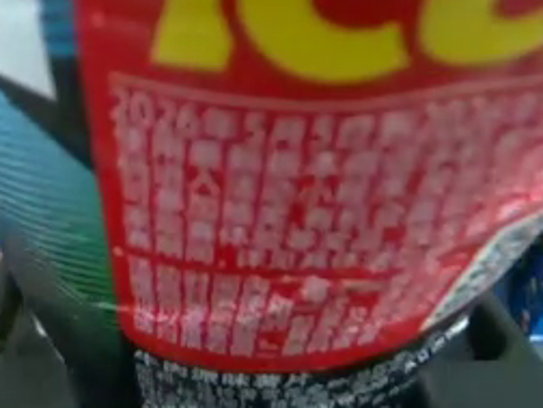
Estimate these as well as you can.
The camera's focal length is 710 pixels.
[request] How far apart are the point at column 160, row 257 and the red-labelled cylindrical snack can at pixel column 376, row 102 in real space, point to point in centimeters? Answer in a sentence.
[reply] The real-world distance between the point at column 160, row 257 and the red-labelled cylindrical snack can at pixel column 376, row 102 is approximately 1.9 cm.
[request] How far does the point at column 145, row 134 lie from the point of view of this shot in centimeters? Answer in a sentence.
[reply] The point at column 145, row 134 is at a depth of 4.0 cm.
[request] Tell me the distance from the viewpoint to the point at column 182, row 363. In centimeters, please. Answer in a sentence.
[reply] The z-distance from the camera to the point at column 182, row 363 is 5.9 cm.
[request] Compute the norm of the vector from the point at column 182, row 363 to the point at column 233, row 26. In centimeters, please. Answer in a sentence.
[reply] The point at column 182, row 363 and the point at column 233, row 26 are 3.3 cm apart.
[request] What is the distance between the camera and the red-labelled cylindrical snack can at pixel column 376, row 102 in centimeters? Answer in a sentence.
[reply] The camera sees the red-labelled cylindrical snack can at pixel column 376, row 102 at a depth of 3.8 cm.
